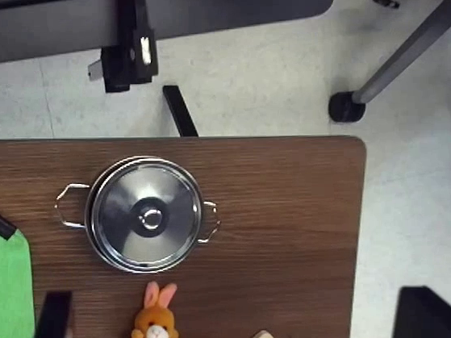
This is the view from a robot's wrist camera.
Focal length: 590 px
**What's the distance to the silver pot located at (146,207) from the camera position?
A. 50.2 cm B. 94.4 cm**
A

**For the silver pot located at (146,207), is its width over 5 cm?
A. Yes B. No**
A

